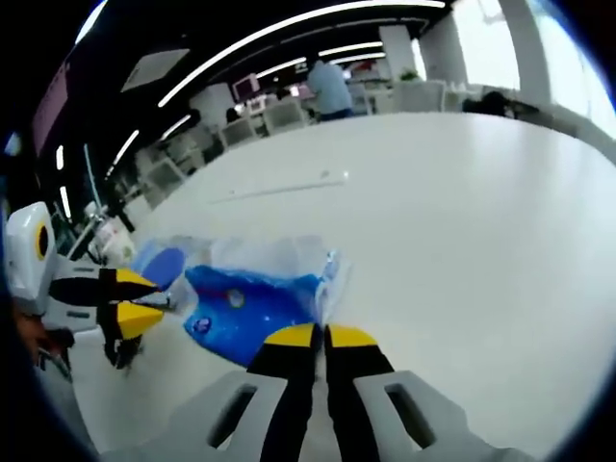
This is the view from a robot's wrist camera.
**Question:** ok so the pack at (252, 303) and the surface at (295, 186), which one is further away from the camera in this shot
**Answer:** surface at (295, 186)

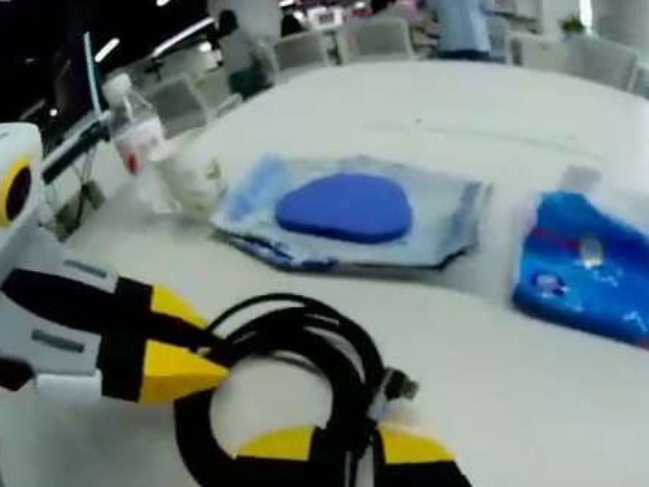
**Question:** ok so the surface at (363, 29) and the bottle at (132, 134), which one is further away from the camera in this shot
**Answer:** surface at (363, 29)

